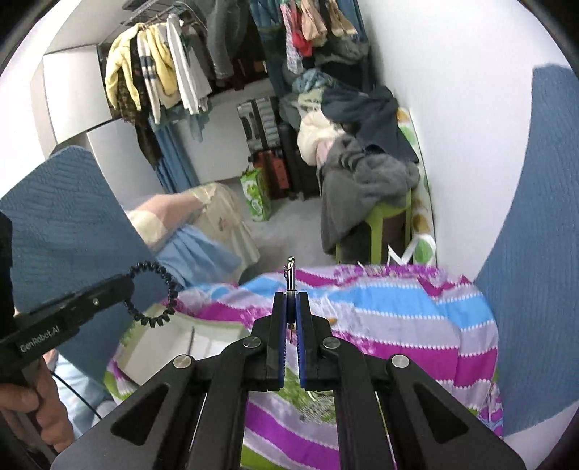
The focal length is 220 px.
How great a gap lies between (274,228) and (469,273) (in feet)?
4.043

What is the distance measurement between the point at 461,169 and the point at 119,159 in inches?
104.96

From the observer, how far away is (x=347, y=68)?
1.090 metres

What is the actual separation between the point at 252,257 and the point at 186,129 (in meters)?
1.946

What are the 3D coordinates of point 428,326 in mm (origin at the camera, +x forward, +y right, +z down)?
(323, 255, 155)

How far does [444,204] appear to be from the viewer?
0.634 meters

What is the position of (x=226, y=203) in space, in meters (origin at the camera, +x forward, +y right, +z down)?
(0.903, -0.259, -0.160)

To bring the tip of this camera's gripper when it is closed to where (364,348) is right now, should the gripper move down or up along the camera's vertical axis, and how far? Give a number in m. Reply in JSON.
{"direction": "down", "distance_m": 0.159}

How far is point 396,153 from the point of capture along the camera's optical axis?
746 mm

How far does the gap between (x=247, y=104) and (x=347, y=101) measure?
2.644ft

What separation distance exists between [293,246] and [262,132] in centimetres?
86.4

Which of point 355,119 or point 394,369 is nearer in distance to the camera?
point 394,369

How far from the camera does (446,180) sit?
0.586 metres

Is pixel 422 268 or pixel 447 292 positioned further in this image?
pixel 422 268

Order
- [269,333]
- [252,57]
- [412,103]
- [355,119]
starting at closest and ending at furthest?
[269,333]
[412,103]
[355,119]
[252,57]

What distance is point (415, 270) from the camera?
1.651ft

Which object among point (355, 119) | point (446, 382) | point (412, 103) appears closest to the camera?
point (446, 382)

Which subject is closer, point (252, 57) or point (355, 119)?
point (355, 119)

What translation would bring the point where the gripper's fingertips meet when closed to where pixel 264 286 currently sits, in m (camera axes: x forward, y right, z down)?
(0.419, -0.060, 0.076)

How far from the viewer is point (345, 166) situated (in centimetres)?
73.3

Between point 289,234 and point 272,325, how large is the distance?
53.40 inches

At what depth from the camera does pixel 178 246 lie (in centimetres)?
60.2

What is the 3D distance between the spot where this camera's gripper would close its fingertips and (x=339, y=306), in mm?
332

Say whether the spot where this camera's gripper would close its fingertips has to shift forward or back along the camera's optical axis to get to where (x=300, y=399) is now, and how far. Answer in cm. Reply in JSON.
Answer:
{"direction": "forward", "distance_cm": 17.4}

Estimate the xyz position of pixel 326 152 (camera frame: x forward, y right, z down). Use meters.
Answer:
(1.004, 0.185, -0.429)

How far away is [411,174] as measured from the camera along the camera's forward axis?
2.074 feet

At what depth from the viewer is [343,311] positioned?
41.5cm
